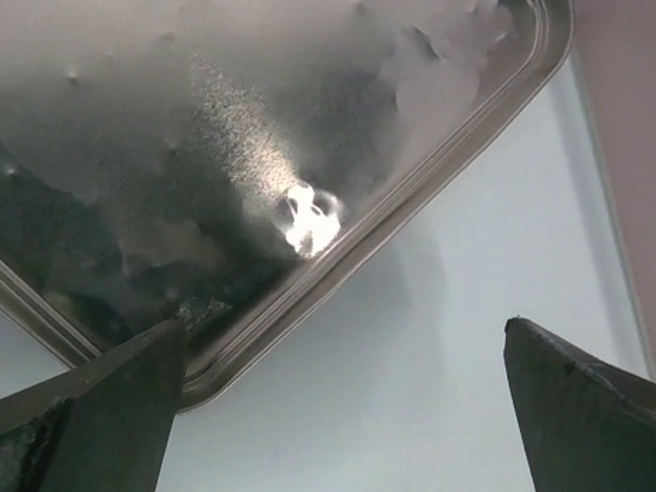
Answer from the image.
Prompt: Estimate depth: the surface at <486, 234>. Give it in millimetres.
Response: The surface at <486, 234> sits about 186 mm away.

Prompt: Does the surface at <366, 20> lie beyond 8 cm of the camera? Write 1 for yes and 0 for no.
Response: 1

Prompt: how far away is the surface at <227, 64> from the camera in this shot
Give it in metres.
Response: Around 0.156 m.

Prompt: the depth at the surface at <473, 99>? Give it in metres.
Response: I'd say 0.183 m.

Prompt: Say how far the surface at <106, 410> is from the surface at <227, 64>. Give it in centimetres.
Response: Looks like 9.7 cm.

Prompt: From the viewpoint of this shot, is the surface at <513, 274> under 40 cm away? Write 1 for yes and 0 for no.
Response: 1

